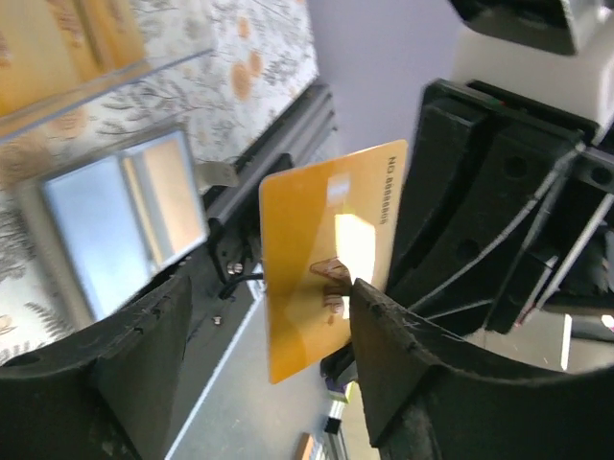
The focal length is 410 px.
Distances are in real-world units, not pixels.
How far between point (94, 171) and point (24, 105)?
2.30 inches

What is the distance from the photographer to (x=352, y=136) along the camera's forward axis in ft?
2.394

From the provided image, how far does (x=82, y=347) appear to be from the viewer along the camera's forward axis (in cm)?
7.8

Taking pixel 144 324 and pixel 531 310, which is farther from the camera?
pixel 531 310

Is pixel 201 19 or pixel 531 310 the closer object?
pixel 531 310

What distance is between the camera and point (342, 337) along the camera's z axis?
0.542ft

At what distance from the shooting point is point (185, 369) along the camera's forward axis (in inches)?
13.84

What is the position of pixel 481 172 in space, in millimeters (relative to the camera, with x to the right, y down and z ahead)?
(61, -20, 150)

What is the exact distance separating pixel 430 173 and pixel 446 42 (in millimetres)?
516

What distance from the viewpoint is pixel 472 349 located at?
3.41 inches

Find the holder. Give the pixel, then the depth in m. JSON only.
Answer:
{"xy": [11, 120], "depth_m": 0.198}

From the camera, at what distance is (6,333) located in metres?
0.209

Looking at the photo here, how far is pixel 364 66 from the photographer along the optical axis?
646mm

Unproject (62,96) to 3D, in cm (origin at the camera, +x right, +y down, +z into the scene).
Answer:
(-14.2, -7.8, 22.9)

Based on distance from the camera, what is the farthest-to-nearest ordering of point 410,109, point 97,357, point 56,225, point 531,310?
point 410,109, point 56,225, point 531,310, point 97,357

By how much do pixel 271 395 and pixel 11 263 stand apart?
15.14 inches

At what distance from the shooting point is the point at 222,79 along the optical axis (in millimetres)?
395

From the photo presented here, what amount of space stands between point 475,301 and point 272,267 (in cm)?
10.1
